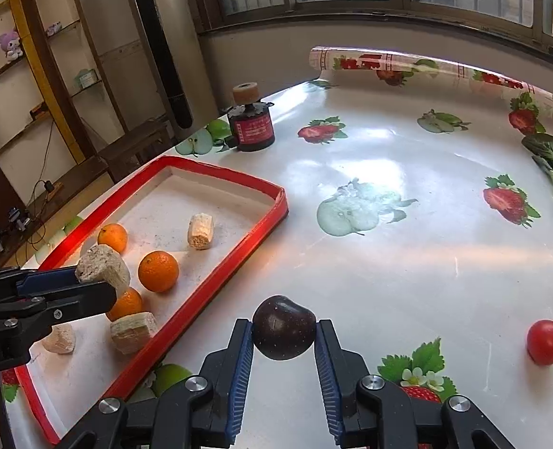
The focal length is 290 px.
- What's the range from the camera to the spot at 408,283?
- 206mm
- Distance of the spot at 409,275 from the lens?
- 211mm
- Please give distance of the spot at 272,12 from the spot at 185,229.
- 1732mm
